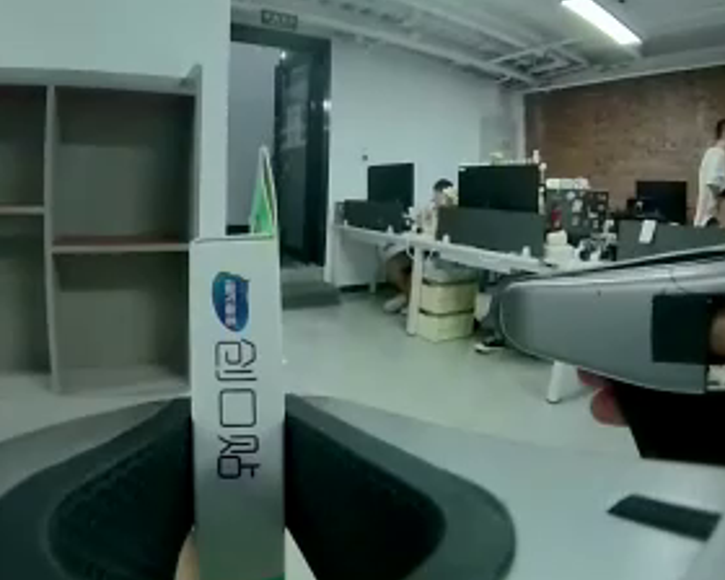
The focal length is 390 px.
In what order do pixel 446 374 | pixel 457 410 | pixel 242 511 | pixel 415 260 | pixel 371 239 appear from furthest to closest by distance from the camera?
pixel 371 239 > pixel 415 260 > pixel 446 374 > pixel 457 410 > pixel 242 511

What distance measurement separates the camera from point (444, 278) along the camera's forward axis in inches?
120.40

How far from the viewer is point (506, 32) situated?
340.9cm

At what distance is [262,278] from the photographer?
98 millimetres

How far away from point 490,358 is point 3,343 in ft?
9.206

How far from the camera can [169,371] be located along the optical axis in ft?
2.388

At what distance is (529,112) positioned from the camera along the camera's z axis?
5.125 m

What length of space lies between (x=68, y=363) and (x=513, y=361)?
2761 mm

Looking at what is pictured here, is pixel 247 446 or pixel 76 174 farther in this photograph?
pixel 76 174

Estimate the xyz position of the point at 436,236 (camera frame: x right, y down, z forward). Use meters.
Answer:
(0.533, -0.369, 2.909)

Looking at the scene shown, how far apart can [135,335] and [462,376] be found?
85.73 inches

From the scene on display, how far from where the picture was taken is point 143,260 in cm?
68.6

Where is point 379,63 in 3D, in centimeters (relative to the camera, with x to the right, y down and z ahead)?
(29.8, -232.2, 377.5)

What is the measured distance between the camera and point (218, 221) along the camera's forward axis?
0.762 m

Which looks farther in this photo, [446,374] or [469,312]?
[469,312]

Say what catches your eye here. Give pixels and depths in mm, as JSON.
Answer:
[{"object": "slim white packet", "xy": [236, 412], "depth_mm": 97}]

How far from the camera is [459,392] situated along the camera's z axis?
2.377 metres

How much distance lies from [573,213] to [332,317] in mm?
1969
